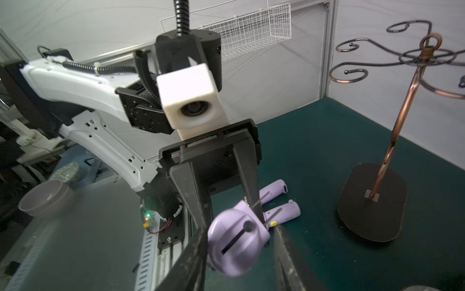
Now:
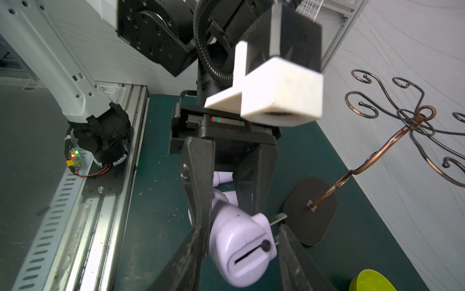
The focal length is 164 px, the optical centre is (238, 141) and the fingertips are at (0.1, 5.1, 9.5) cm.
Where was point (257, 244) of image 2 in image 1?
[240, 228]
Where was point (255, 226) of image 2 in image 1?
[232, 212]
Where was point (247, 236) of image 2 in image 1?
[225, 223]
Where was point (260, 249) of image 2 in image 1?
[245, 232]
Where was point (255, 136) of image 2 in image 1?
[227, 140]
